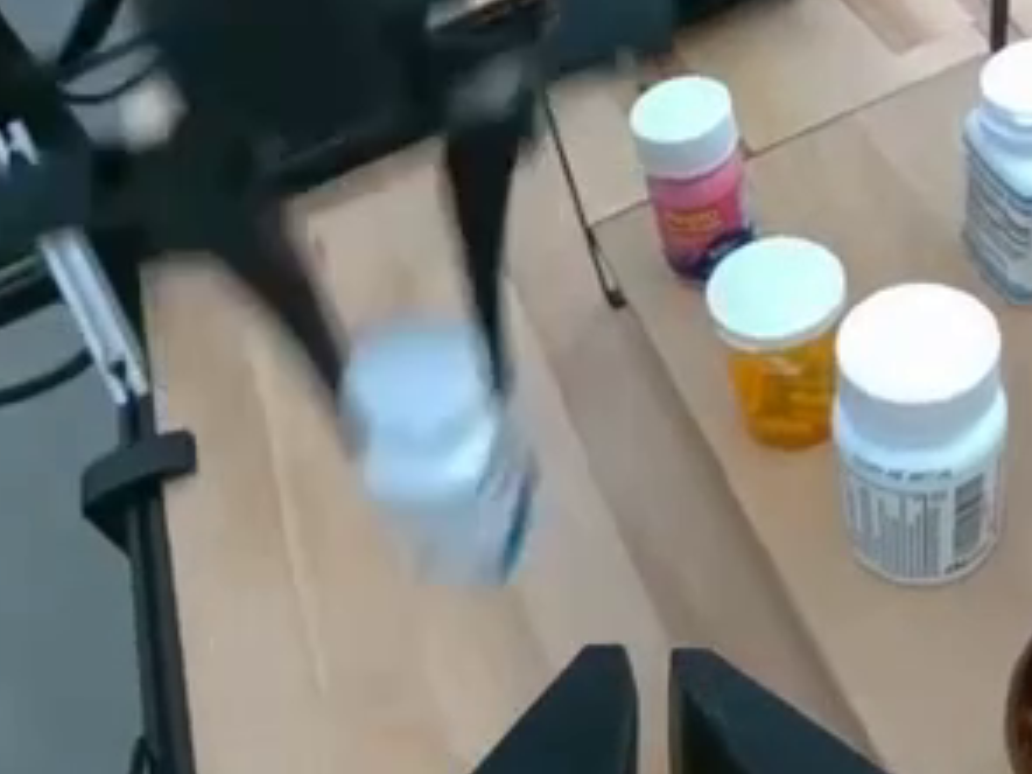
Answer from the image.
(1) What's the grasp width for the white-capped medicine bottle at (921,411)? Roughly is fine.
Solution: 5 centimeters.
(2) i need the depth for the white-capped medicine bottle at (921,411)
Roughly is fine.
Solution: 30 centimeters.
